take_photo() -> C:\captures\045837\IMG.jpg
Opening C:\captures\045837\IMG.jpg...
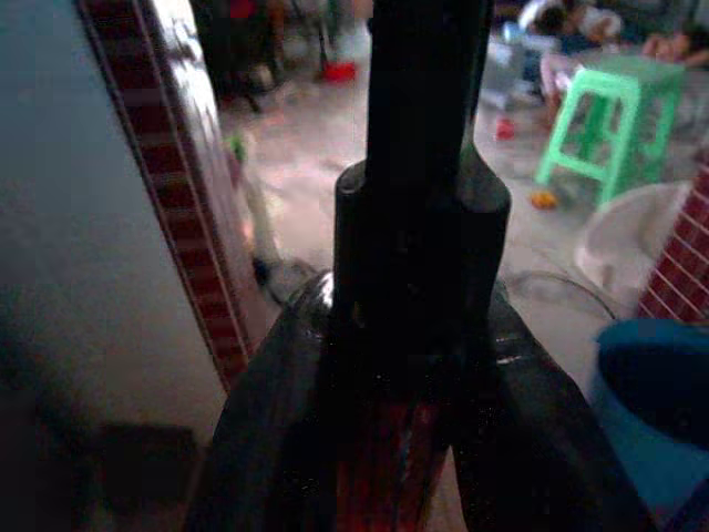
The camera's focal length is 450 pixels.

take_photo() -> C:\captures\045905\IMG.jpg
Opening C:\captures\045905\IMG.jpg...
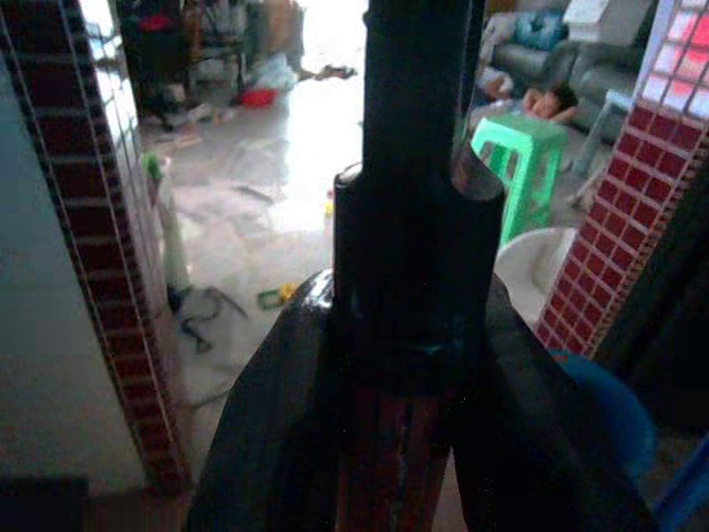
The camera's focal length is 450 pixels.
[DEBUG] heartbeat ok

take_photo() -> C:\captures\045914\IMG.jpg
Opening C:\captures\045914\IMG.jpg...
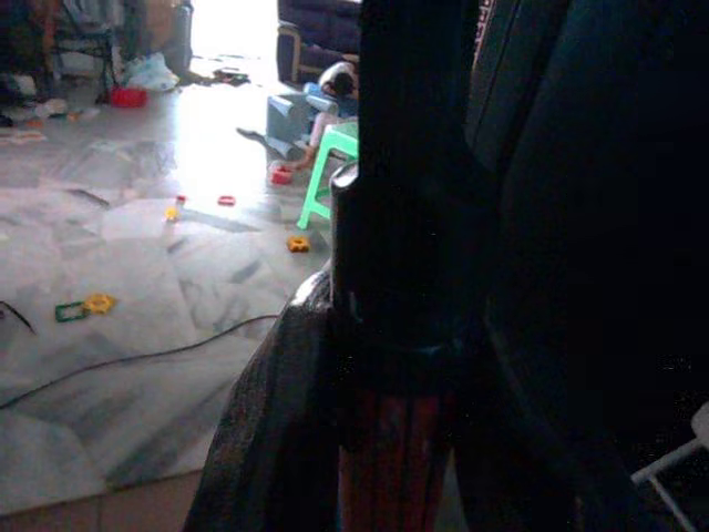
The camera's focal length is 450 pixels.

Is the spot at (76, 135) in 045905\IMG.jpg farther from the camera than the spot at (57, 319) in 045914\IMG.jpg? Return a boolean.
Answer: False
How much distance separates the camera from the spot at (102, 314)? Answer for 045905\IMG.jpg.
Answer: ~0.605 m.
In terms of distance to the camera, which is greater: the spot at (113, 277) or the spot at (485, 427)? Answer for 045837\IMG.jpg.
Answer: The spot at (113, 277).
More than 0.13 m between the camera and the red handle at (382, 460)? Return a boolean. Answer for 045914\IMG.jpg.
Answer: False
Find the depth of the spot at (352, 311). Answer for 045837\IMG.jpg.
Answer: ~0.067 m.
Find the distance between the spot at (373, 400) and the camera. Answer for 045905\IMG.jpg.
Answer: ~0.070 m.
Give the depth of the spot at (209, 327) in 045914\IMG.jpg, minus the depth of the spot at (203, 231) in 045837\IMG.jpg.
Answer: 0.646 m.
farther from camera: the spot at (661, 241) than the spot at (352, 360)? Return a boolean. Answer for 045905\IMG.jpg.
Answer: True
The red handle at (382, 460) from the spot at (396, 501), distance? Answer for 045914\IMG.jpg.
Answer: ~0.013 m.
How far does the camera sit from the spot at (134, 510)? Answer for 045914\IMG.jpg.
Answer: ~0.830 m.
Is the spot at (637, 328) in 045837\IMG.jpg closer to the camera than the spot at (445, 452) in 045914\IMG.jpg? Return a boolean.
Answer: False
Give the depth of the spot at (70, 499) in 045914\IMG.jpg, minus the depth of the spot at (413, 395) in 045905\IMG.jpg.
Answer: 0.761 m.
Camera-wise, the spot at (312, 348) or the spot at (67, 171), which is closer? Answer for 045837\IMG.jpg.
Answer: The spot at (312, 348).
